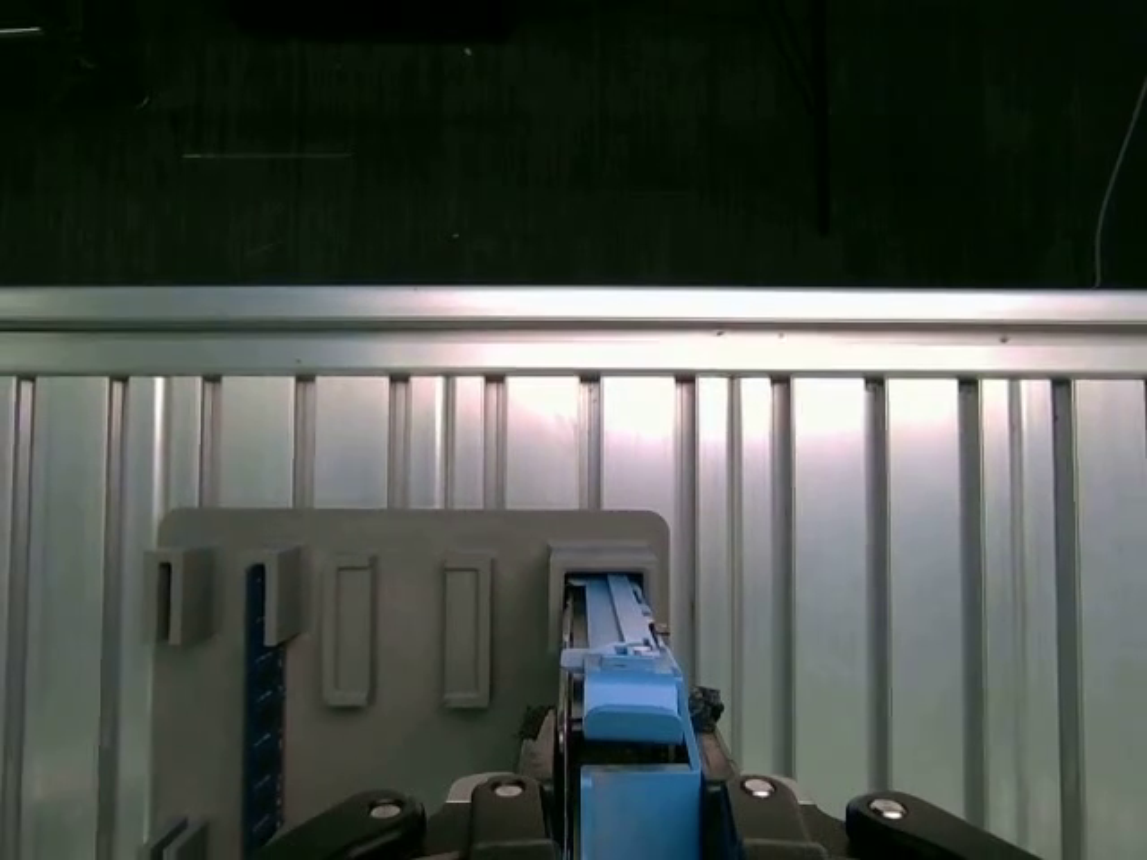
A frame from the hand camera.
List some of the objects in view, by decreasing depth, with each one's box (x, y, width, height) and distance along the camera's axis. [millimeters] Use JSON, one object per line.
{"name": "gray plastic tray", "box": [145, 509, 523, 351], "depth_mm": 281}
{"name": "dark blue plastic strip", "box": [242, 564, 43, 292], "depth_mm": 266}

